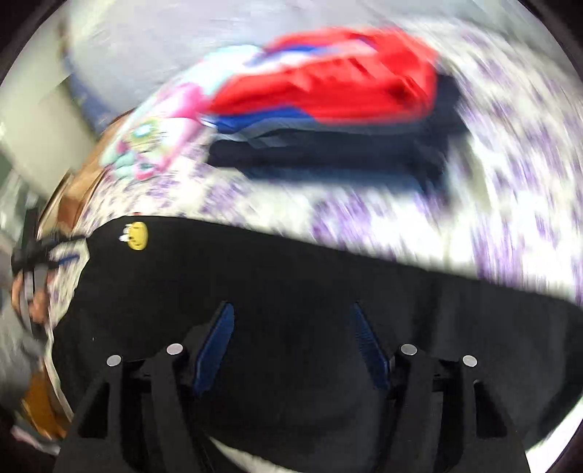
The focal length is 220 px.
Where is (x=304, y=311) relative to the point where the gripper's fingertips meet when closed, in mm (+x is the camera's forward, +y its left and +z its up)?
(21, -7, -8)

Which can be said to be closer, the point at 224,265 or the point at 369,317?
the point at 369,317

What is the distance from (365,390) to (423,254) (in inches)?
4.04

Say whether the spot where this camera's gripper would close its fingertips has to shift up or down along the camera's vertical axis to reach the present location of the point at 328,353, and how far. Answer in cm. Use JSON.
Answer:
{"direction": "down", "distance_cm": 3.1}

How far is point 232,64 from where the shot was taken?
1.171ft

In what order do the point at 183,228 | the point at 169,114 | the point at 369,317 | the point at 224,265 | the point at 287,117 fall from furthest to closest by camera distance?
1. the point at 169,114
2. the point at 183,228
3. the point at 224,265
4. the point at 287,117
5. the point at 369,317

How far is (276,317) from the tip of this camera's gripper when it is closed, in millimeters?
31

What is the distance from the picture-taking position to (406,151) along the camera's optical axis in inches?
5.98

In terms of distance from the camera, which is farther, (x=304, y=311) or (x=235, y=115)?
(x=235, y=115)

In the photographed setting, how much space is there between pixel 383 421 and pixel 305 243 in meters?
0.14

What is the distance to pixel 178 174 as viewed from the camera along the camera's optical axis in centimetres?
29.6

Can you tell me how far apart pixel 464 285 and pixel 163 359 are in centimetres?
18.0

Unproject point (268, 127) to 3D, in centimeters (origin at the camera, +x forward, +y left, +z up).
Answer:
(17.5, 2.1, 10.5)

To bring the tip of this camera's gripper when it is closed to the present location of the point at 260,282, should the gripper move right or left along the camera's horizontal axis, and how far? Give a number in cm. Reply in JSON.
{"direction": "left", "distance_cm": 2.6}

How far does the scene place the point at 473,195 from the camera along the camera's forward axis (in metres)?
0.15

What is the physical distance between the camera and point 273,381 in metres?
0.13

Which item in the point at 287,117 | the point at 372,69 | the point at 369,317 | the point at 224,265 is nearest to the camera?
the point at 369,317

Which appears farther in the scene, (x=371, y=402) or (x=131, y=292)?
(x=131, y=292)

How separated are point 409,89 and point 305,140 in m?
0.10

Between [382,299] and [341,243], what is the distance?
0.05m

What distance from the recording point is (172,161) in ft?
1.06

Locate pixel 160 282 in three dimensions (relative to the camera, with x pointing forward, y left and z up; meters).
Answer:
(0.204, 0.138, -0.036)

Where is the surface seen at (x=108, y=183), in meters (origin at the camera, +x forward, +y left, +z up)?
(0.414, 0.472, 0.165)

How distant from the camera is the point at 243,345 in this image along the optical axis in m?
0.15

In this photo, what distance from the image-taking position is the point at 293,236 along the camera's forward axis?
184 millimetres

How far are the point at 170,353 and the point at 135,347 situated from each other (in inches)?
6.76

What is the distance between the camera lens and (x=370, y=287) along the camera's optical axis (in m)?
0.14
